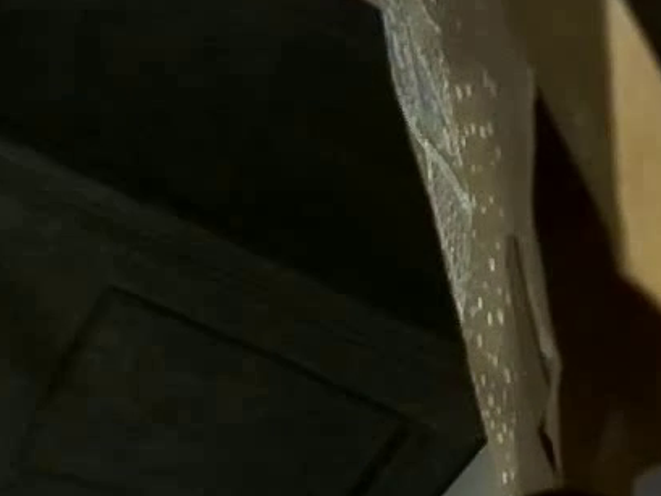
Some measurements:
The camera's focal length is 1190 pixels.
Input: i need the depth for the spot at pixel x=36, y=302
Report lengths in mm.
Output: roughly 1126 millimetres
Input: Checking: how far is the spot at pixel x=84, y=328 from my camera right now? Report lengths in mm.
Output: roughly 1145 millimetres
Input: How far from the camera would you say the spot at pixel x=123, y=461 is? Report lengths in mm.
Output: roughly 1229 millimetres
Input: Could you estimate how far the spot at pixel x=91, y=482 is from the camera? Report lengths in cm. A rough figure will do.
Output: roughly 124 centimetres
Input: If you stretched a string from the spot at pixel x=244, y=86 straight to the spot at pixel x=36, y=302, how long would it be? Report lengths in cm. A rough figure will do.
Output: roughly 32 centimetres
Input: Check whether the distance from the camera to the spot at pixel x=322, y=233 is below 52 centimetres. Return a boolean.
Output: false
